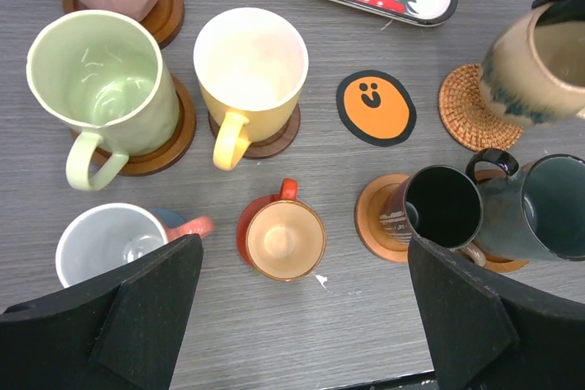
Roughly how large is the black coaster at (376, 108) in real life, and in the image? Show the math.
Real size ≈ 8.8 cm
Opposite edges: (357, 72), (393, 144)
Size in pixels = √((393 − 357)² + (144 − 72)²) = 80 px
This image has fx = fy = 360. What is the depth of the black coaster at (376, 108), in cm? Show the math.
Distance from the camera = focal length × real size ÷ size in pixels = 360 × 8.8 ÷ 80 = 39.6 cm
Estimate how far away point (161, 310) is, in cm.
10.8
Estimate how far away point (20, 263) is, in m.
0.300
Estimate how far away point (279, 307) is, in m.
0.330
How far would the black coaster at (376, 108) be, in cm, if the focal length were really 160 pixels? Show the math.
Distance from the camera = focal length × real size ÷ size in pixels = 160 × 8.8 ÷ 80 = 17.6 cm
